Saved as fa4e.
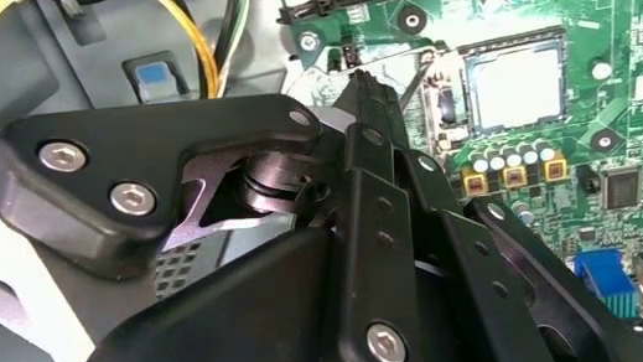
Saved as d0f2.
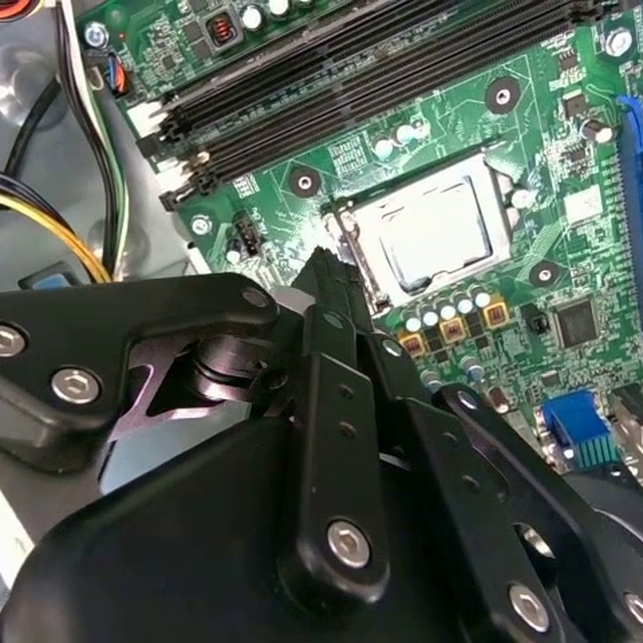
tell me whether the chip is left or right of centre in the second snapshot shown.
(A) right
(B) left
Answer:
(A) right
